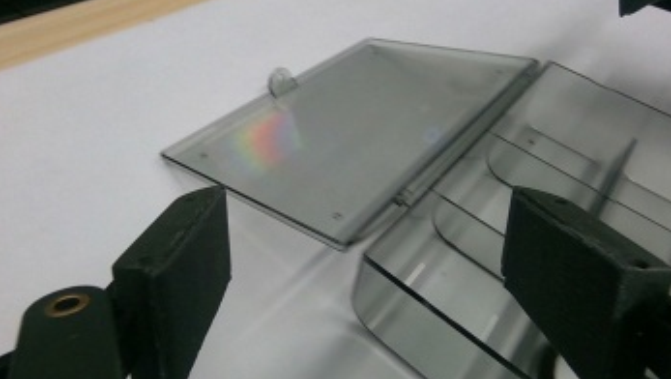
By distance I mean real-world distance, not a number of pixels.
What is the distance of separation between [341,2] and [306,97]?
0.14 m

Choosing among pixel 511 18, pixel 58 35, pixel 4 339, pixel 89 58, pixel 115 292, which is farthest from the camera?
pixel 511 18

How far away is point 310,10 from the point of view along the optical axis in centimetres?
34.8

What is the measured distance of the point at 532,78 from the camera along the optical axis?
0.23m

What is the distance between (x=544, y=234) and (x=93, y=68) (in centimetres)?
28.3

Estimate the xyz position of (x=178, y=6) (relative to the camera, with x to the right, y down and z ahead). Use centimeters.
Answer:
(-14.2, -16.6, 37.5)

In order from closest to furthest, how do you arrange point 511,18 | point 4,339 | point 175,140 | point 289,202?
point 4,339 → point 289,202 → point 175,140 → point 511,18

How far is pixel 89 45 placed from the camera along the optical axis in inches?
11.13

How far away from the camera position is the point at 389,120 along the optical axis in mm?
262

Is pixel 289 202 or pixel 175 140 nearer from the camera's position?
pixel 289 202

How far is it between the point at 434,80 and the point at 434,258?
0.15 m

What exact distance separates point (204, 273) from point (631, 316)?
7.2 centimetres

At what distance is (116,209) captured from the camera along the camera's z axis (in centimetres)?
19.7

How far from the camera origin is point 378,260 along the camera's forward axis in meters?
0.14

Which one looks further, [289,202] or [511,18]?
[511,18]

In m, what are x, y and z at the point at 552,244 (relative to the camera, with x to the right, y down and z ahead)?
(0.040, 0.010, 0.078)

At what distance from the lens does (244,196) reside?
210 millimetres

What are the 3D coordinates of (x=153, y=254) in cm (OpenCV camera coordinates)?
(-2.9, 1.0, 6.6)

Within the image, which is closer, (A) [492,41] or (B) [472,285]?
(B) [472,285]

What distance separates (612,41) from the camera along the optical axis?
0.37 meters

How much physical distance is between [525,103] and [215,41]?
0.22m

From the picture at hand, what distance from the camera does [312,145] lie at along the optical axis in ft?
0.79
